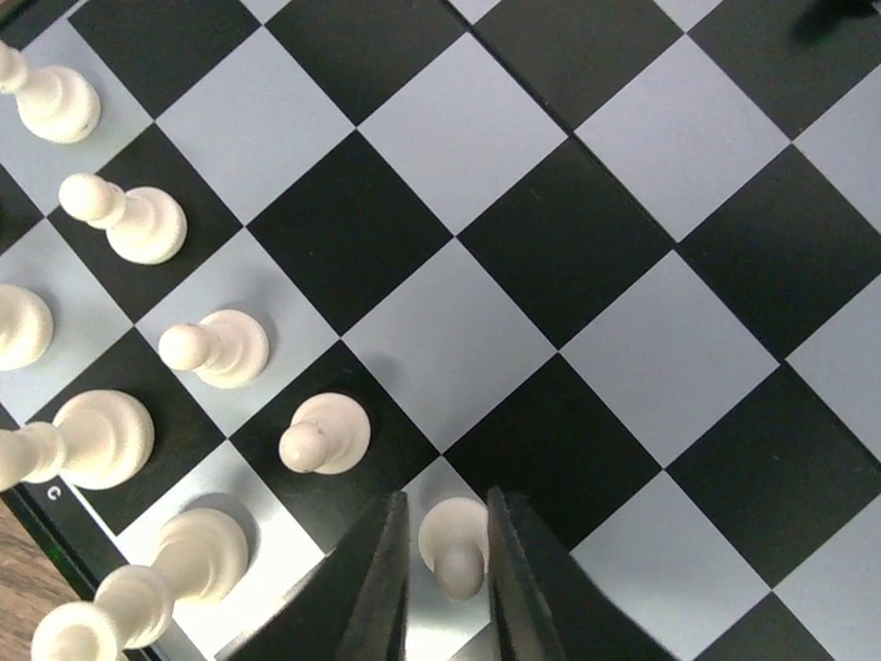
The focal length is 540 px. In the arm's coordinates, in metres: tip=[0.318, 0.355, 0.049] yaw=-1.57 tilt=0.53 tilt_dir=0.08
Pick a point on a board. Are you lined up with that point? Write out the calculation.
Board: pixel (567, 233)
Where the gripper would land: (449, 507)
Gap right in the picture ~ 0.024 m
Gap up in the picture ~ 0.055 m
Picture right, in the arm's axes = (cos(yaw), sin(yaw)) = (cos(-1.57), sin(-1.57)) = (0.001, -1.000)
Picture up, in the arm's axes = (-sin(yaw), cos(yaw)) = (1.000, 0.001)
Move = gap right * picture right + gap up * picture up = 0.024 * (0.001, -1.000) + 0.055 * (1.000, 0.001) = (0.055, -0.024) m
Target = tip + move = (0.318, 0.355) + (0.055, -0.024) = (0.373, 0.331) m
Length of the move = sqrt(0.055**2 + (-0.024)**2) = 0.060 m
Lined up (within 0.02 m)? 0.060 >= 0.02, so no
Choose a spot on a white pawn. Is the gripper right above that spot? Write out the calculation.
White pawn: pixel (142, 219)
Where the gripper would land: (449, 507)
Gap right in the picture ~ -0.060 m
Gap up in the picture ~ 0.056 m
Picture right, in the arm's axes = (cos(yaw), sin(yaw)) = (cos(-1.57), sin(-1.57)) = (0.001, -1.000)
Picture up, in the arm's axes = (-sin(yaw), cos(yaw)) = (1.000, 0.001)
Move = gap right * picture right + gap up * picture up = -0.060 * (0.001, -1.000) + 0.056 * (1.000, 0.001) = (0.056, 0.060) m
Target = tip + move = (0.318, 0.355) + (0.056, 0.060) = (0.374, 0.415) m
Length of the move = sqrt(0.056**2 + 0.060**2) = 0.082 m
Lined up (within 0.02 m)? 0.082 >= 0.02, so no
